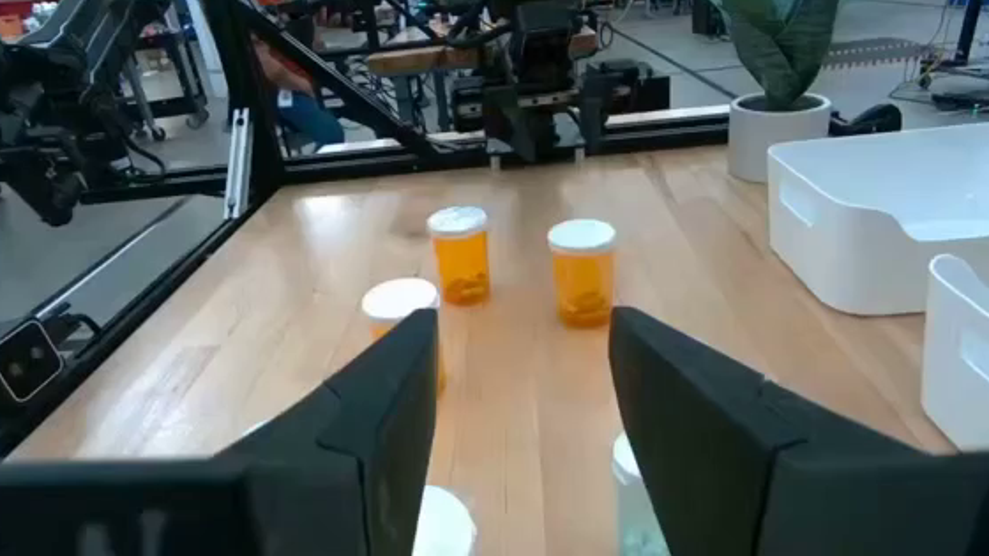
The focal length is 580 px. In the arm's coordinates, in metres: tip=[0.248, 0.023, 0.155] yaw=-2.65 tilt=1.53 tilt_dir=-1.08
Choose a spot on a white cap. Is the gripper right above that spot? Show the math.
White cap: pixel (581, 235)
Where the gripper would land: below the image
Offset right in the image ≈ 0.049 m
Offset up in the image ≈ 0.267 m
Image right, in the arm's axes = (cos(yaw), sin(yaw)) = (cos(-2.65), sin(-2.65)) = (-0.882, -0.472)
Image up, in the arm's axes = (-sin(yaw), cos(yaw)) = (0.472, -0.882)
Move = offset right × image right + offset up × image up = 0.049 × (-0.882, -0.472) + 0.267 × (0.472, -0.882) = (0.083, -0.259) m
Target = tip + move = (0.248, 0.023) + (0.083, -0.259) = (0.331, -0.236) m
Distance to move = √(0.083² + (-0.259)²) = 0.272 m
Lined up (within 0.02 m)? 0.272 ≥ 0.02, so no
